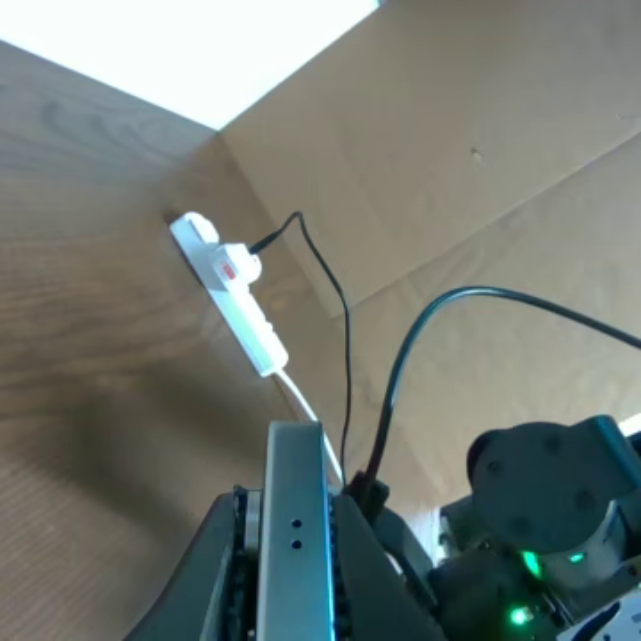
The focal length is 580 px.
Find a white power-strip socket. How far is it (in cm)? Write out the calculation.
Location: (225, 267)
Edges: (194, 212), (286, 360)
Size in pixels = √((286 - 194)² + (360 - 212)²) = 174 px
True size ≈ 20.9 cm
Depth = focal length · true size / size in pixels = 580 · 20.9 / 174 = 69.7 cm
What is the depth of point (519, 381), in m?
0.986
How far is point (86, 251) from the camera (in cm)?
50.1
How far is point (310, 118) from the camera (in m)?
1.055
